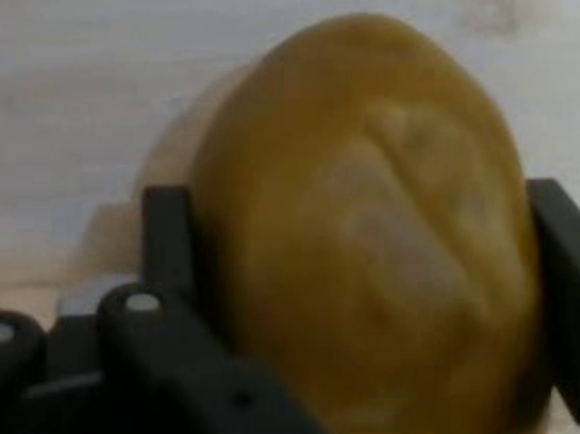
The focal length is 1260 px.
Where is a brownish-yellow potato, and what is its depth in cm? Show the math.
Position in the image: (364, 224)
Opposite edges: (211, 270), (527, 209)
Size in the image = √((527 − 211)² + (270 − 209)²) = 322 px
Real size ≈ 4.2 cm
Depth = focal length × real size / size in the image = 1260 × 4.2 / 322 = 16.4 cm
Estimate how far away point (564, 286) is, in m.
0.16
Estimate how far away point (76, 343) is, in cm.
14.0
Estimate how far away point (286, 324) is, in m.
0.16
